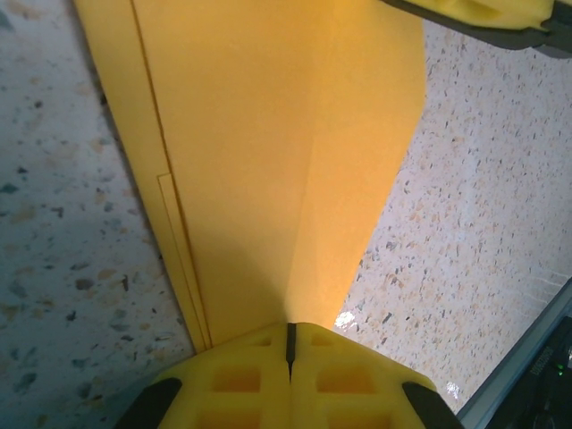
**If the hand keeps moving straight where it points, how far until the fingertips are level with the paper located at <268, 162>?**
1 centimetre

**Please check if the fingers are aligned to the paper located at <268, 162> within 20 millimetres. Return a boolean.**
false

